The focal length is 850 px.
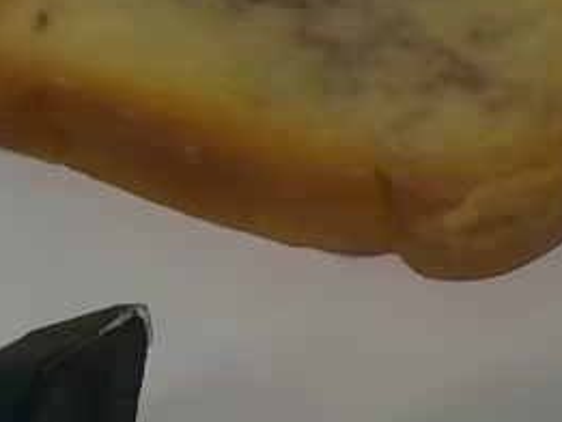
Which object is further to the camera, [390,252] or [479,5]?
[479,5]

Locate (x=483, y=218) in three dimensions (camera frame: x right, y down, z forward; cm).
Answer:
(3.4, 0.1, 14.0)

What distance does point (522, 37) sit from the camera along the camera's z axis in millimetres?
169

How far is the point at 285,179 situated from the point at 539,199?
0.04m

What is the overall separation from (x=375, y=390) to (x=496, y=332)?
0.075ft

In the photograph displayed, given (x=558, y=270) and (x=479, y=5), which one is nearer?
(x=558, y=270)

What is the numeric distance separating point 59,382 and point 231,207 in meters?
0.08

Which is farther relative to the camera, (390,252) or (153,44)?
(153,44)

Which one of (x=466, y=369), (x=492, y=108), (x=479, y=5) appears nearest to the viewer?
(x=466, y=369)

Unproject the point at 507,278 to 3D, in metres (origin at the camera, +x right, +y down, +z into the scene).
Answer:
(0.039, 0.012, 0.143)

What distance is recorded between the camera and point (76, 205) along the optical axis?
6.41 inches

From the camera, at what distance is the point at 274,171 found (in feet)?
0.49

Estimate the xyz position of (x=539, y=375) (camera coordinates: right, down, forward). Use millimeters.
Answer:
(40, 26, 129)

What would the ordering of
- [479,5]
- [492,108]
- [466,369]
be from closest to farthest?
[466,369] < [492,108] < [479,5]

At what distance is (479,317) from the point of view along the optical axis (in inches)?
5.44

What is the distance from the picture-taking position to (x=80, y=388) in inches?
3.21

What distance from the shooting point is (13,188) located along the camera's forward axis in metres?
0.17

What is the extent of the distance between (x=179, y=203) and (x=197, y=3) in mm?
46

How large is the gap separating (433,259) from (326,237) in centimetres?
1.9

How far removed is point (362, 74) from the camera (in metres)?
0.16

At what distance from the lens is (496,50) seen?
0.17 metres

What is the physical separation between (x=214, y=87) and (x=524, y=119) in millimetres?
57

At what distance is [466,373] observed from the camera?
0.13m
